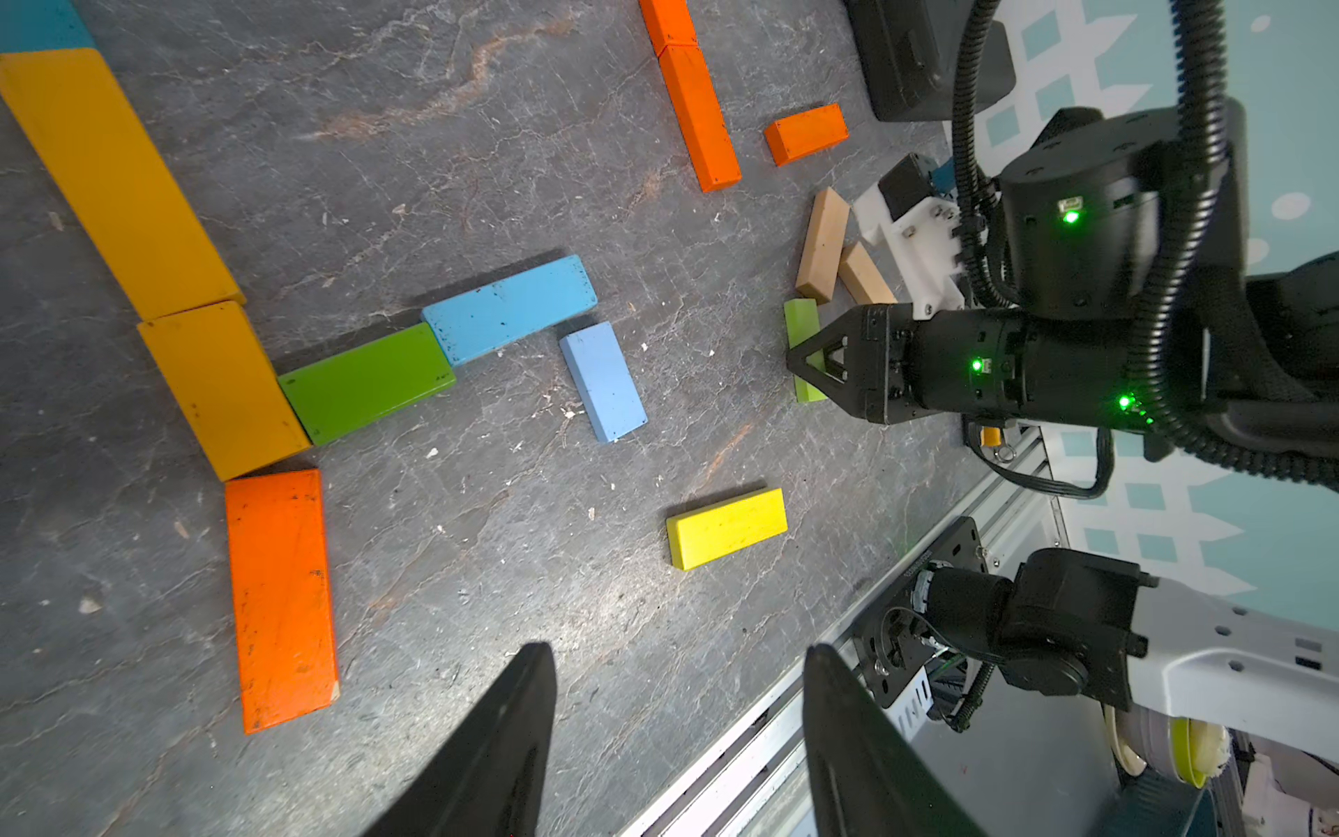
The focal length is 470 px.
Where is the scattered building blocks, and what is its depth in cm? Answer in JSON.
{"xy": [510, 308], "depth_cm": 23.9}
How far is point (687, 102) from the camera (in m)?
0.317
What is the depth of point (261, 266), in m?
0.198
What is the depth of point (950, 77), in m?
0.418
